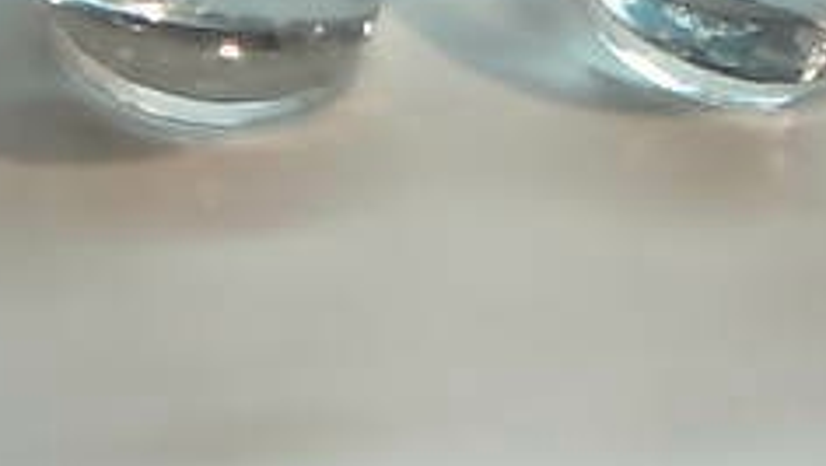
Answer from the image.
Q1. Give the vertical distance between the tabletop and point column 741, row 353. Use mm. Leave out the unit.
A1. 0

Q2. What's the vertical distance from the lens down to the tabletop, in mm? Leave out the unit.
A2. 199

